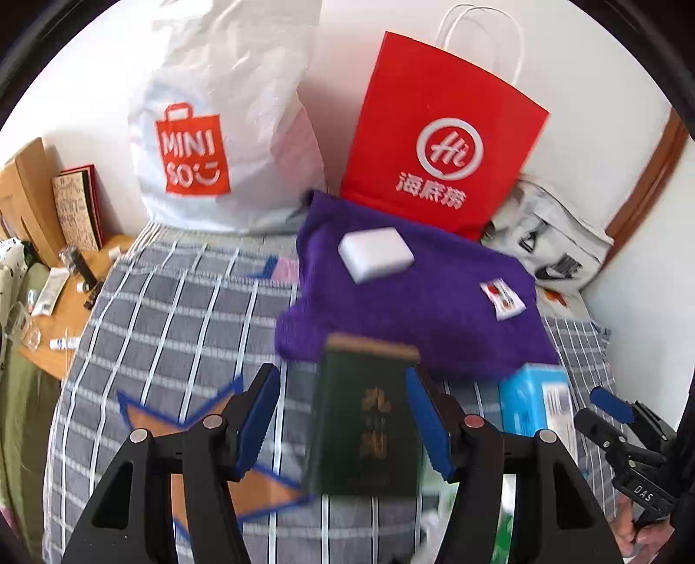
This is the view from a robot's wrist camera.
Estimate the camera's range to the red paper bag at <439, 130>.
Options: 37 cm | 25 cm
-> 25 cm
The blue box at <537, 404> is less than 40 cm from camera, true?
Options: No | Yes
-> Yes
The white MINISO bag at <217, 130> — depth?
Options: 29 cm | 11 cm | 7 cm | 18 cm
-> 18 cm
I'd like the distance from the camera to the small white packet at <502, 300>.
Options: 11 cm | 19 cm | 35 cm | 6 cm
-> 35 cm
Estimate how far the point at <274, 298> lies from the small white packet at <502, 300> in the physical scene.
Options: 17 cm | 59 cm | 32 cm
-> 32 cm
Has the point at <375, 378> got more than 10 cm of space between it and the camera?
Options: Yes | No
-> Yes
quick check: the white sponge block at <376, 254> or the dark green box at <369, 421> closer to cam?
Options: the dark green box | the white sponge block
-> the dark green box
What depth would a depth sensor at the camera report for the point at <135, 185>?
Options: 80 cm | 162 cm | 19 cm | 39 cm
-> 39 cm
